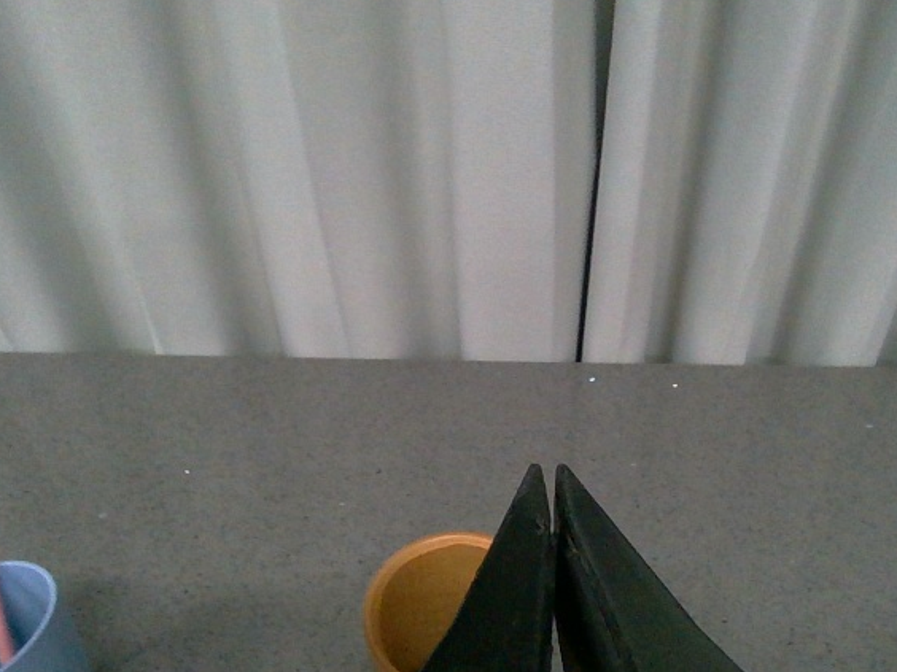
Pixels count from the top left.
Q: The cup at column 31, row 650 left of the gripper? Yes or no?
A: Yes.
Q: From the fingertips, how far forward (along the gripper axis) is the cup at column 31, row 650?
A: 9.5 centimetres.
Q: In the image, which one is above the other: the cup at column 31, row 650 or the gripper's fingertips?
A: The gripper's fingertips.
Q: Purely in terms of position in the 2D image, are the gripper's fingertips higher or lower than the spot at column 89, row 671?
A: Higher.
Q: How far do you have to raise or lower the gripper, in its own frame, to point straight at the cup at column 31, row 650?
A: 18.9 centimetres down.
